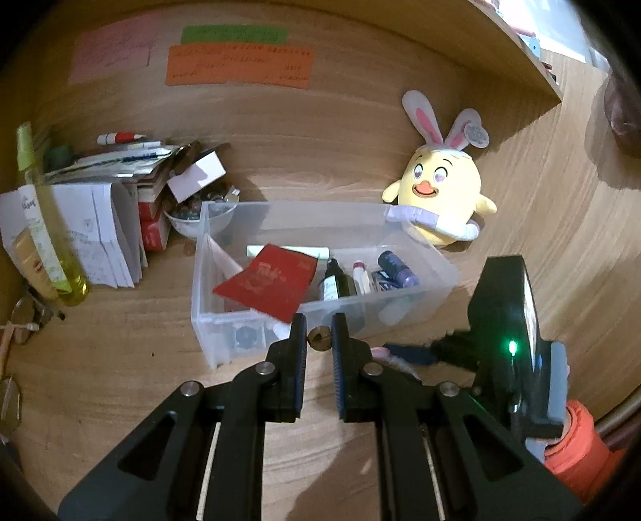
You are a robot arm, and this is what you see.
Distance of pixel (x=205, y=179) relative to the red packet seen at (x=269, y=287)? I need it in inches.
7.3 in

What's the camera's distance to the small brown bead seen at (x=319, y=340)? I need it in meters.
0.122 m

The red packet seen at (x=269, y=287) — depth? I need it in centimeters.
17.7 cm

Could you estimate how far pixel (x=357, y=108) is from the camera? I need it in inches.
13.6 in

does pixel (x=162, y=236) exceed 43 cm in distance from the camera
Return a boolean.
false

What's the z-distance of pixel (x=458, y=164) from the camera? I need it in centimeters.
33.2 cm

